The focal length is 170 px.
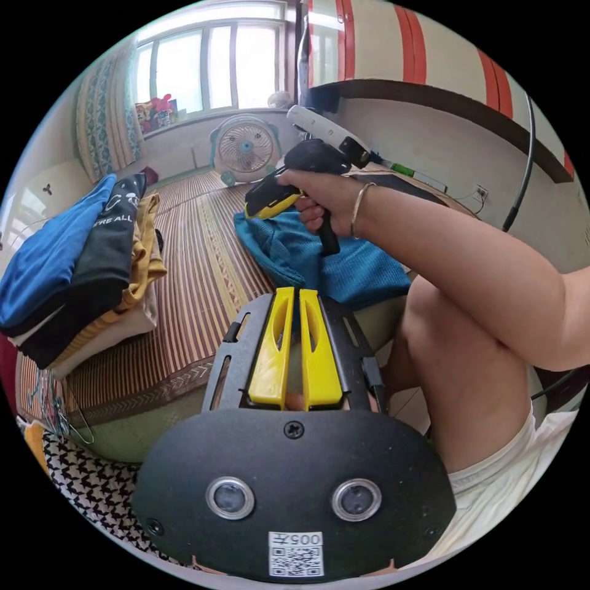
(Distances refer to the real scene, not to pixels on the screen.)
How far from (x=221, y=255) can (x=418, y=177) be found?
1.782 meters

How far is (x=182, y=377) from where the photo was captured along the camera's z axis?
0.706ft

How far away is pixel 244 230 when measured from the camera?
15.24 inches

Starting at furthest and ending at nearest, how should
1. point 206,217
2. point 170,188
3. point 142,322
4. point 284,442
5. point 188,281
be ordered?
point 170,188 → point 206,217 → point 188,281 → point 142,322 → point 284,442

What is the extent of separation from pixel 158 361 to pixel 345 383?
0.312 metres

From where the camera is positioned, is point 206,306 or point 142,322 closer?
point 142,322

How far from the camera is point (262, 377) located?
6.9cm

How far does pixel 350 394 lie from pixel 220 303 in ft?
0.942

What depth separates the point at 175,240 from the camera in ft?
1.336

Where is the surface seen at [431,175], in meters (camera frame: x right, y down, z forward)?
(1.182, -1.078, 1.002)

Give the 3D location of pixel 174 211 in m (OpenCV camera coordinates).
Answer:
(-0.508, -0.360, 0.559)

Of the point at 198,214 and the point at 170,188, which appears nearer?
the point at 198,214

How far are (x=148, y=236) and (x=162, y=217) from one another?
439mm

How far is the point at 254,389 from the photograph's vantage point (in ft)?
0.211

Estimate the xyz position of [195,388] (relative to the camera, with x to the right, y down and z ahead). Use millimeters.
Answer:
(-150, 133, 211)

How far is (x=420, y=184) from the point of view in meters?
0.887

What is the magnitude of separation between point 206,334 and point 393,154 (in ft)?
6.699

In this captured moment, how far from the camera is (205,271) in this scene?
340mm

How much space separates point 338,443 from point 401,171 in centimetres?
195.9

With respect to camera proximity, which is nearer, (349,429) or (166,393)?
(349,429)

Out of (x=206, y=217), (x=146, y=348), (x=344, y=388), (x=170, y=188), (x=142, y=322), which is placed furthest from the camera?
(x=170, y=188)

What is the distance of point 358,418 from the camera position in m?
0.049

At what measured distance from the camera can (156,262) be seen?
247 mm
